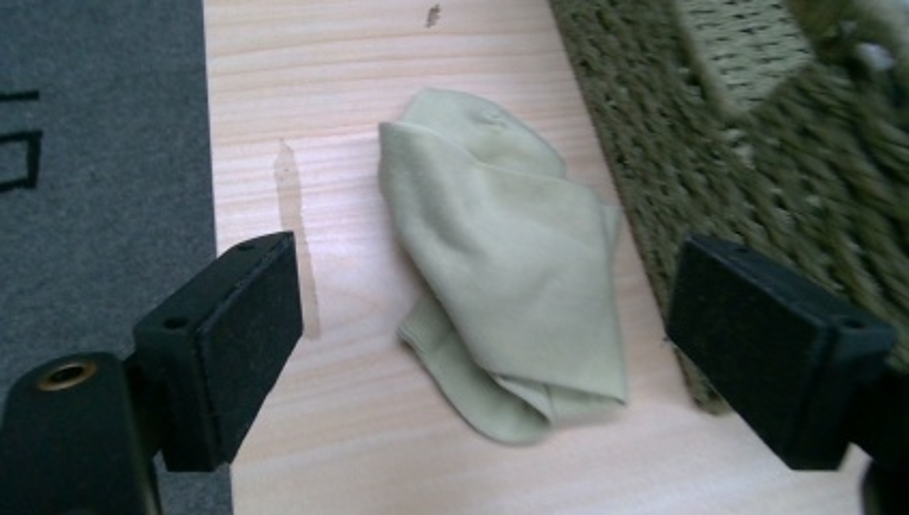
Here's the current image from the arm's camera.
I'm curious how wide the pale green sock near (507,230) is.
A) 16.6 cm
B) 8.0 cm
B
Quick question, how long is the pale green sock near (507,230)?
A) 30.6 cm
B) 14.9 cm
B
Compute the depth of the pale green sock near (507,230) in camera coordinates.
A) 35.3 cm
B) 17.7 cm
B
